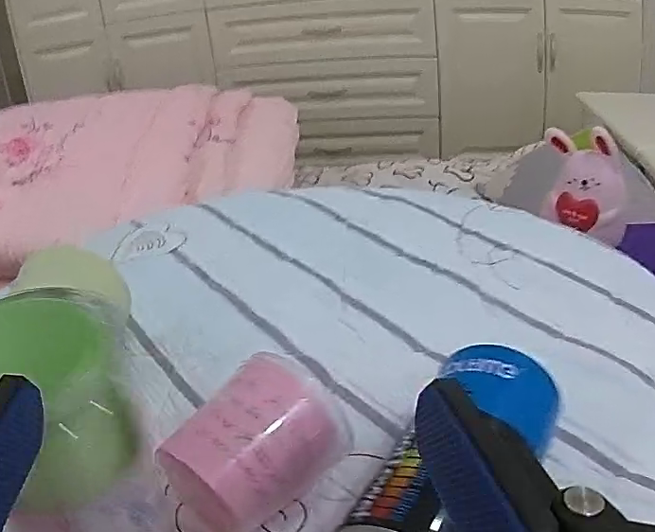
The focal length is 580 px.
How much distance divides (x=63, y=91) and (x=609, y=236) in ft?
6.781

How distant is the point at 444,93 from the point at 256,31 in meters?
0.699

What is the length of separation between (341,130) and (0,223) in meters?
1.416

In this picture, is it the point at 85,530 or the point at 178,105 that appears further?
the point at 178,105

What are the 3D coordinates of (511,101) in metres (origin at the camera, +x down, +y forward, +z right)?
(-0.576, 1.987, 0.681)

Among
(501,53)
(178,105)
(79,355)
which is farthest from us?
(501,53)

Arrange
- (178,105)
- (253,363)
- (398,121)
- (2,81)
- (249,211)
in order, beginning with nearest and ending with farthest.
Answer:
(253,363) < (249,211) < (178,105) < (398,121) < (2,81)

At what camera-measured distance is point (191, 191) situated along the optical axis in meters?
1.088

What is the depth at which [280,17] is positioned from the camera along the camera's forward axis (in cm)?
189.3

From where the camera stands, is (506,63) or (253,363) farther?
(506,63)

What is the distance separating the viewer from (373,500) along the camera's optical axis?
0.201 m

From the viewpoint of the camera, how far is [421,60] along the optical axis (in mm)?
1939

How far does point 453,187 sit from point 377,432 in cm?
127.2

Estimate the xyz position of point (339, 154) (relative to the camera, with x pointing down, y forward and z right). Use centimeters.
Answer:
(-40.9, 214.1, 4.8)

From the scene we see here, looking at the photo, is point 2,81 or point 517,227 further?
point 2,81

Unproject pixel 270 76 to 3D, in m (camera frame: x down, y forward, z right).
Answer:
(-0.675, 2.005, -0.193)

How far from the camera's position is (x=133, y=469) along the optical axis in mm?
180

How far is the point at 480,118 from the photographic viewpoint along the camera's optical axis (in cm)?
203.2

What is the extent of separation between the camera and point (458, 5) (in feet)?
5.999

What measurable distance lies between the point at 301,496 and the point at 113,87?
211.3 cm

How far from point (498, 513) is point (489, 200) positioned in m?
1.390

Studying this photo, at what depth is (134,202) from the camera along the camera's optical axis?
99.7 centimetres

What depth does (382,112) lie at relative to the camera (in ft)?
6.714
